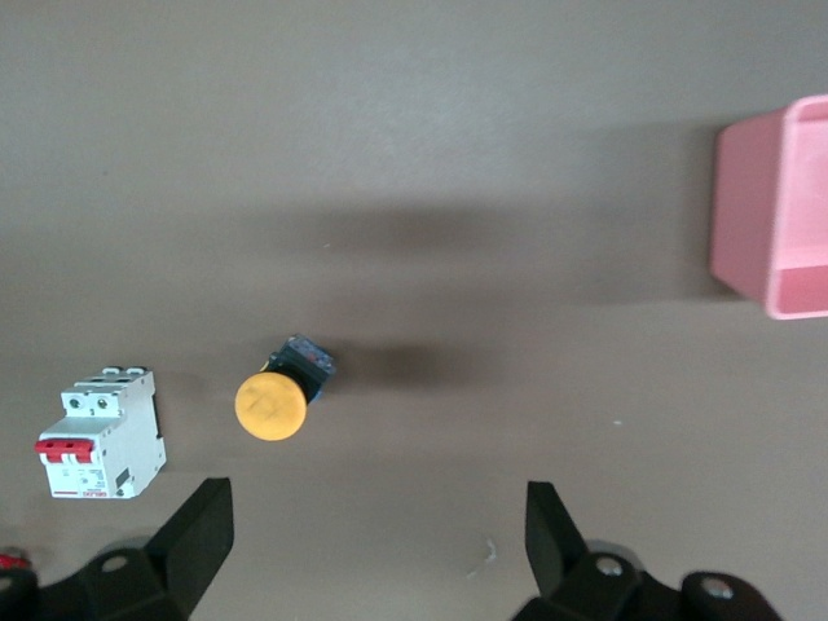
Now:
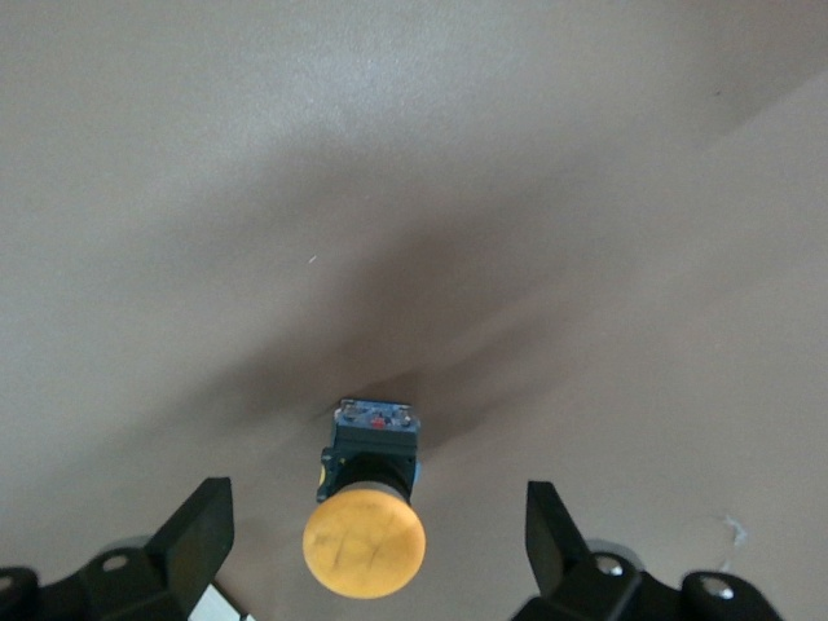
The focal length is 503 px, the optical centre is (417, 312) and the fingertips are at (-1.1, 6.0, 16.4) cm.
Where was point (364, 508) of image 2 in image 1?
[282, 385]
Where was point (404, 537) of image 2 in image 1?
[293, 411]
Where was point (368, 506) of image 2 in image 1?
[284, 385]
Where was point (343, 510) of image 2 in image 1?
[270, 381]
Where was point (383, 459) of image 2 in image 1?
[303, 375]
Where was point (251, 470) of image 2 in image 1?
[221, 346]
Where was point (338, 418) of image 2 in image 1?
[290, 342]
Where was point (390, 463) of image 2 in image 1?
[306, 379]
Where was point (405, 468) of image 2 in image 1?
[312, 388]
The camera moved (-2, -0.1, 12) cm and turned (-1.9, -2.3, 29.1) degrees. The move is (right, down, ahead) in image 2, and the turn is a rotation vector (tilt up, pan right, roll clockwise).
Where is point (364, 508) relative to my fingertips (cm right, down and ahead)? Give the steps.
In image 1: (282, 385)
Lens distortion: small
With the camera's turn undone = (282, 385) rotated by (1.9, 2.3, -29.1) degrees = (351, 419)
Disparity in y = 419 - 508 = -89 px
Pixels from centre = 419 - 312 = 107 px
Depth = (focal length · move down - pixels from centre · move ahead) / disparity = (503 · (-0.1) - 107 · 12) / (-89) = (-50.3 - 1284) / (-89) = -1334.3 / (-89) = 15.0 cm
Right of the camera = (x - centre x) · depth / focal length = (364 - 417) · 15.0 / 503 = -1.6 cm
Down from the camera = (y - centre y) · depth / focal length = (508 - 312) · 15.0 / 503 = 5.8 cm
Offset = (right, down, depth) - fingertips = (-1.6, 5.8, 15.0) - (-1.1, 6.0, 16.4) = (-0.5, -0.2, -1.4) cm
Would the fingertips close on that exact spot? yes
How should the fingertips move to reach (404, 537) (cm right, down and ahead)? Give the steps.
In image 1: (293, 411)
Lens distortion: small
With the camera's turn undone = (293, 411) rotated by (1.9, 2.3, -29.1) degrees = (373, 436)
Disparity in y = 436 - 537 = -101 px
Pixels from centre = 436 - 312 = 124 px
Depth = (focal length · move down - pixels from centre · move ahead) / disparity = (503 · (-0.1) - 124 · 12) / (-101) = (-50.3 - 1488) / (-101) = -1538.3 / (-101) = 15.2 cm
Right of the camera = (x - centre x) · depth / focal length = (404 - 417) · 15.2 / 503 = -0.4 cm
Down from the camera = (y - centre y) · depth / focal length = (537 - 312) · 15.2 / 503 = 6.8 cm
Offset = (right, down, depth) - fingertips = (-0.4, 6.8, 15.2) - (-1.1, 6.0, 16.4) = (0.7, 0.8, -1.2) cm
Would the fingertips close on that exact spot? yes
